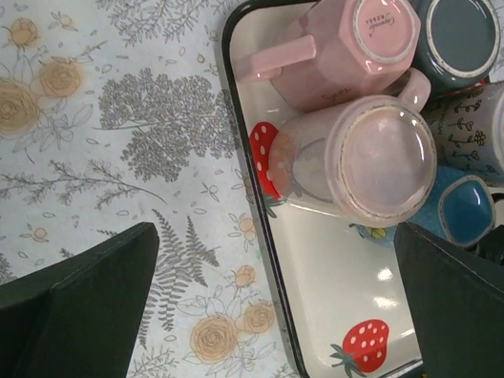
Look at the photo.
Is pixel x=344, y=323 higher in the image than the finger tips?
No.
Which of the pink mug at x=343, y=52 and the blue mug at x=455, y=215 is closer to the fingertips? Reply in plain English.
the pink mug
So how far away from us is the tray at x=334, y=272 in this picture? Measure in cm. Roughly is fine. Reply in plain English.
It's 38 centimeters away.
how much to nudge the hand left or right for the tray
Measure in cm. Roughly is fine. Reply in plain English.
5 centimeters right.
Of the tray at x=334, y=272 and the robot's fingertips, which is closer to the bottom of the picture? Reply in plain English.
The tray at x=334, y=272 is nearer the bottom of the picture than the robot's fingertips.
